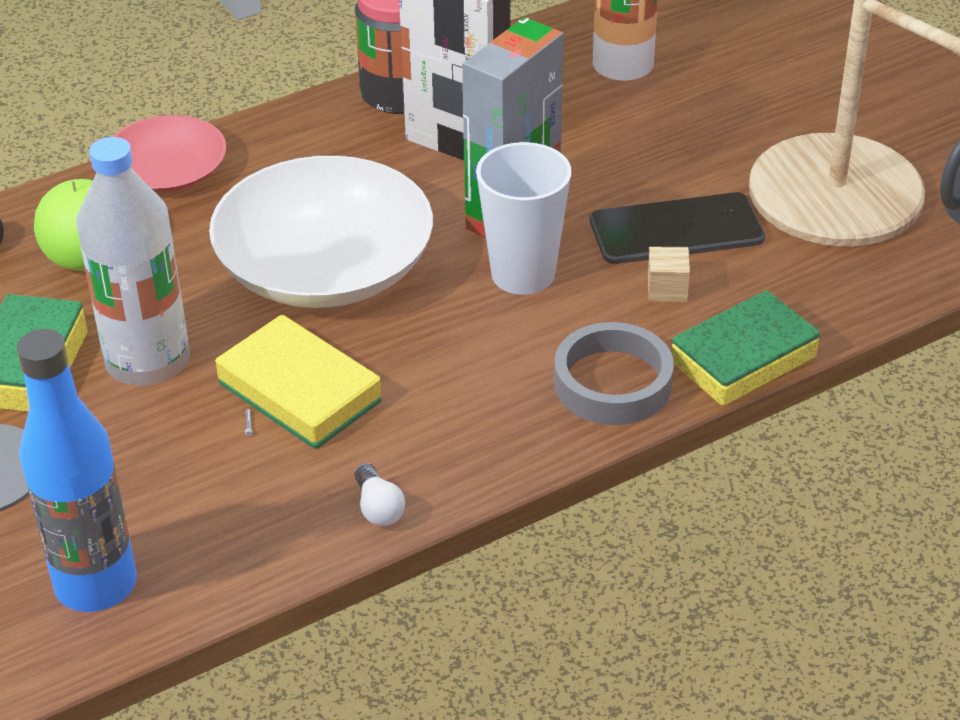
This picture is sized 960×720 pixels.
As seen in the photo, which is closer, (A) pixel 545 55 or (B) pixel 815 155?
(A) pixel 545 55

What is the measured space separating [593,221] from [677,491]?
912 millimetres

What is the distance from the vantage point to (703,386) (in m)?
1.49

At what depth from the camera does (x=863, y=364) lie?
1.54 m

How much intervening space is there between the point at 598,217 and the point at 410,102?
0.21m

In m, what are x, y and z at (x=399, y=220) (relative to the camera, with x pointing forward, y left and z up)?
(1.625, 0.070, 0.121)

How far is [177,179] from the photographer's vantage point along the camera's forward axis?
169.7cm

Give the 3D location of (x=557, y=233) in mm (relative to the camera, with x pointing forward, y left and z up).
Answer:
(1547, -64, 105)

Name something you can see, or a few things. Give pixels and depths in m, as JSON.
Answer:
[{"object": "sponge", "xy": [299, 381], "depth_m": 1.465}]

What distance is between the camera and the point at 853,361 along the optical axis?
1.53 meters

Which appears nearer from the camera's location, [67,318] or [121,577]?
[121,577]

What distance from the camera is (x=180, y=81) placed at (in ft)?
10.51

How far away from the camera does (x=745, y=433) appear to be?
256.4 cm

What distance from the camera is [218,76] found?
321.3 centimetres

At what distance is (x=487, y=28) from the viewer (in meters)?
1.60

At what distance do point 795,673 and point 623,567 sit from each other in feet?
0.86

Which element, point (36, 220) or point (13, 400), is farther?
point (36, 220)

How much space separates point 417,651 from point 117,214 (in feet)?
3.38
